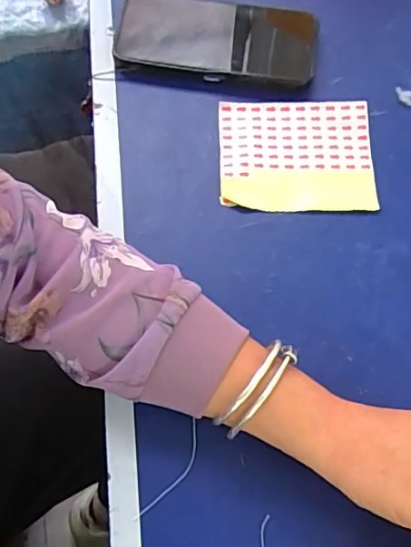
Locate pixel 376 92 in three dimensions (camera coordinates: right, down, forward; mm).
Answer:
(142, -146, 464)

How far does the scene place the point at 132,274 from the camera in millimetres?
323

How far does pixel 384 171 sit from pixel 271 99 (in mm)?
108

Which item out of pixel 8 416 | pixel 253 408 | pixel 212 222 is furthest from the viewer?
pixel 8 416

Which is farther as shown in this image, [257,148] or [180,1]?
[180,1]

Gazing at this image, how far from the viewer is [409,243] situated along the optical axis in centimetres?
41.0

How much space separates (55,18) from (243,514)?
0.462 meters

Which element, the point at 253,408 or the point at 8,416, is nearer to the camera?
the point at 253,408

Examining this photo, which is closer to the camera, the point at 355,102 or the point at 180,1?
the point at 355,102

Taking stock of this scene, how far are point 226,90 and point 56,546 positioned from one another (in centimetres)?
70.1

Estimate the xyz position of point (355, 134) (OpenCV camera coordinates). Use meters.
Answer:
(0.120, -0.109, 0.446)

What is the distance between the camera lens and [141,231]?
0.405m

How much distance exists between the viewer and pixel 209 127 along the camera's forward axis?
445 mm

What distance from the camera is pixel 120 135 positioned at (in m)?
0.438

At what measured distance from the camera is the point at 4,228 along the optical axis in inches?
12.37

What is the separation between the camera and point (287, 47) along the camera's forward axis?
47.0cm

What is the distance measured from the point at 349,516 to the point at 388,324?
136 millimetres

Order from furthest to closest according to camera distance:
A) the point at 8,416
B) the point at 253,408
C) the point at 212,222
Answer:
the point at 8,416
the point at 212,222
the point at 253,408

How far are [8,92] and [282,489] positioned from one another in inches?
18.40

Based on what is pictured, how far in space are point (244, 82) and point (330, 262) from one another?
6.64 inches

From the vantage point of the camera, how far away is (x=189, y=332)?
31.0 cm

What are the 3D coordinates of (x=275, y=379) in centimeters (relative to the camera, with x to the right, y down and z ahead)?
(4.0, 6.2, 30.2)

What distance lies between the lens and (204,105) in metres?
0.455
